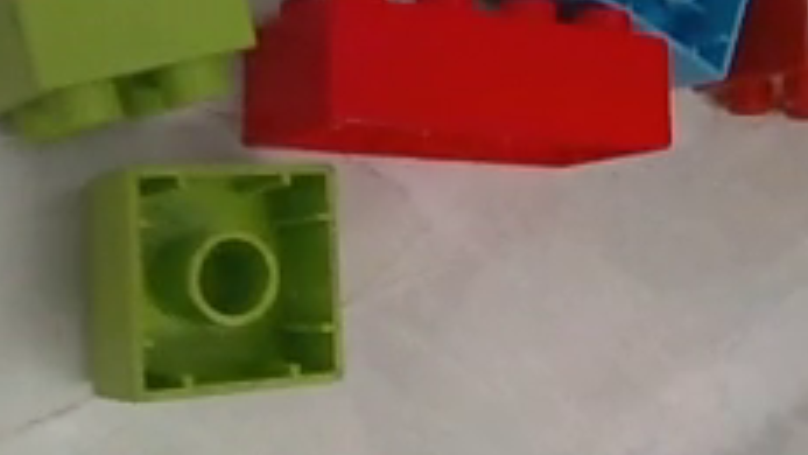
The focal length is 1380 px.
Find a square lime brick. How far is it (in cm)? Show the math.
Position in the image: (208, 257)
Edge pixels: (92, 285), (337, 276)
Apparent size = √((337 - 92)² + (285 - 276)²) = 245 px
True size ≈ 3.5 cm
Distance from the camera = focal length · true size / apparent size = 1380 · 3.5 / 245 = 19.7 cm
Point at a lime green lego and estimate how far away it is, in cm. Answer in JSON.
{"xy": [99, 29], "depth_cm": 18.0}
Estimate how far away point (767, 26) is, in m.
0.26
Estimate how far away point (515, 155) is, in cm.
23.5
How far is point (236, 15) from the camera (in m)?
0.19
